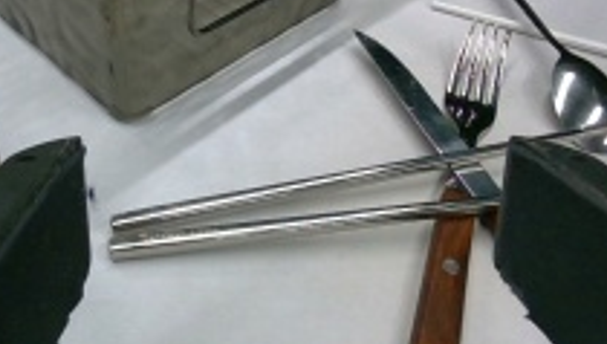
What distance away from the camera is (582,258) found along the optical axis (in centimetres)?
8.5

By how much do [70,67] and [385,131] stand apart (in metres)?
0.14

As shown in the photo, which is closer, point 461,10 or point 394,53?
point 394,53

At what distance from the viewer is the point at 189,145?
0.26 meters

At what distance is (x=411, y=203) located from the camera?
0.801 ft

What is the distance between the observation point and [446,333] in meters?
0.21

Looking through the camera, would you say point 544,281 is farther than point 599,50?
No

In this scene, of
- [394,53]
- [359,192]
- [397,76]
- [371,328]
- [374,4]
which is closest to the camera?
[371,328]

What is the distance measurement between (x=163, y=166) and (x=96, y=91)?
4.5cm

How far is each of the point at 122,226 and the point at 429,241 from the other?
0.12 m

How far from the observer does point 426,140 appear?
282 mm

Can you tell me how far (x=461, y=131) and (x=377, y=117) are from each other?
37 millimetres

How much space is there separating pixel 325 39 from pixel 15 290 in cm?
26.4

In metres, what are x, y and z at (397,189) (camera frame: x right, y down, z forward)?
(0.037, 0.007, 0.262)

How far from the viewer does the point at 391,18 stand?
33.6 centimetres

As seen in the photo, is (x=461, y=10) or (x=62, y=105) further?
(x=461, y=10)

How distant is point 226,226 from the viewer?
23.2 centimetres

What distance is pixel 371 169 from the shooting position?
0.26m

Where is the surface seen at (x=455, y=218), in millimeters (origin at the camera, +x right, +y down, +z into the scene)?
(56, 17, 244)

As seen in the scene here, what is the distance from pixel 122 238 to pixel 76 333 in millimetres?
38

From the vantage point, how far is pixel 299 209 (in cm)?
24.7

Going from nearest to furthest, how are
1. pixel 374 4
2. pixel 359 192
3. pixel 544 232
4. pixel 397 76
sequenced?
pixel 544 232 < pixel 359 192 < pixel 397 76 < pixel 374 4

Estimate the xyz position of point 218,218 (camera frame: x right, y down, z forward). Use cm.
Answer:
(-3.3, 1.7, 23.8)
